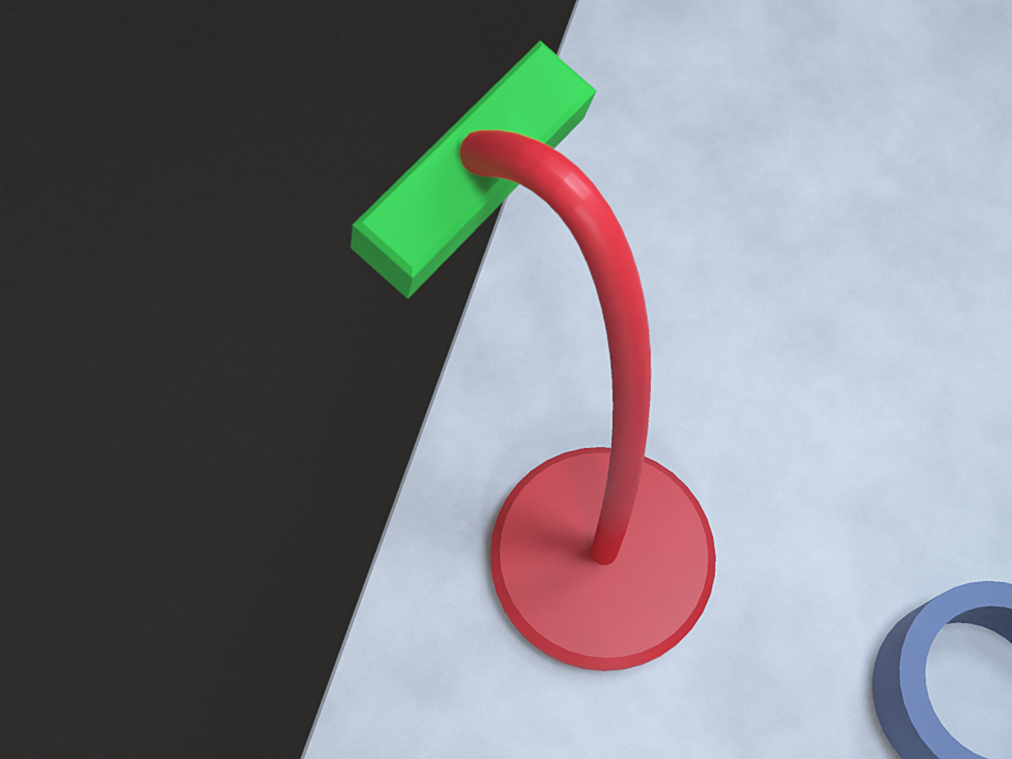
Estimate depth: the spot at pixel (336, 282). Answer in mm.
1703
Compute the norm of the vector from the spot at pixel (925, 600) to the spot at pixel (336, 282). Answer in mm.
1139
Estimate how far from the lens the spot at pixel (715, 335) is. Answer in mm.
744
Please estimate how far the spot at pixel (564, 503) lies from the spot at pixel (863, 525). Answer in mm.
167
